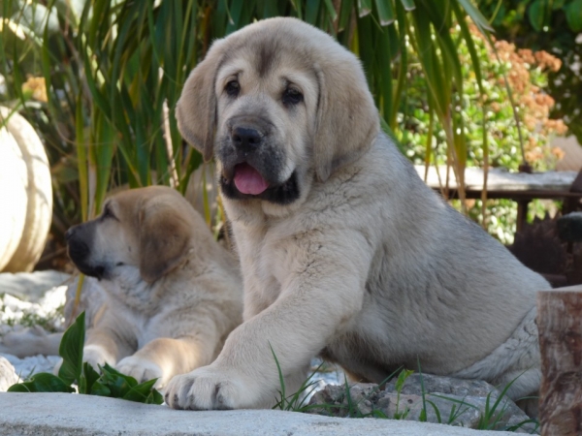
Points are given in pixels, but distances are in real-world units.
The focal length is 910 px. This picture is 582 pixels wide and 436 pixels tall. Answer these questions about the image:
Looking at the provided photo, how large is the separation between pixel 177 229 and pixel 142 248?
8.1 inches

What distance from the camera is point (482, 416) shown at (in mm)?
2689

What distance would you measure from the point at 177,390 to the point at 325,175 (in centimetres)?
93

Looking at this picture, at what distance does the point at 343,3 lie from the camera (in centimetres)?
448

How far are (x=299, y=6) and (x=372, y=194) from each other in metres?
1.44

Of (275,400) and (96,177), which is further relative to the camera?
(96,177)

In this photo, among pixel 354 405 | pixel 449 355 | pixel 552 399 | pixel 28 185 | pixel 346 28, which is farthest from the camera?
pixel 28 185

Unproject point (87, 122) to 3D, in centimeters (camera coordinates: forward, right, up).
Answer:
(836, -186, 88)

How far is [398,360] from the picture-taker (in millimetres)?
3266

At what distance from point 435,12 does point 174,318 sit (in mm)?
2032

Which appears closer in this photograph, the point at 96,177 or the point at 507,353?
the point at 507,353

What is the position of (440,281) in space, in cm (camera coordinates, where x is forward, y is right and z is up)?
(330, 54, -23)

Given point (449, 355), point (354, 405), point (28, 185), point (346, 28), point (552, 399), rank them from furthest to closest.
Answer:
1. point (28, 185)
2. point (346, 28)
3. point (449, 355)
4. point (354, 405)
5. point (552, 399)

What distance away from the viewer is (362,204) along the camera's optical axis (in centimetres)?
308

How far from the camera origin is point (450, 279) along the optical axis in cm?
331

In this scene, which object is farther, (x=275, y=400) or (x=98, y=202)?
(x=98, y=202)

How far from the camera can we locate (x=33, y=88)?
798cm

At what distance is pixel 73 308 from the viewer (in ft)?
17.0

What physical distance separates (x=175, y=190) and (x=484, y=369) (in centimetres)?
215

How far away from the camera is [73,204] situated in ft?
30.7

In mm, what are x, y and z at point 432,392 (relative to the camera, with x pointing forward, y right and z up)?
(2949, 456, -566)

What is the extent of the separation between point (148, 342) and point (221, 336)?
0.37 metres

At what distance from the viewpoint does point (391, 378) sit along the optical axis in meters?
3.26
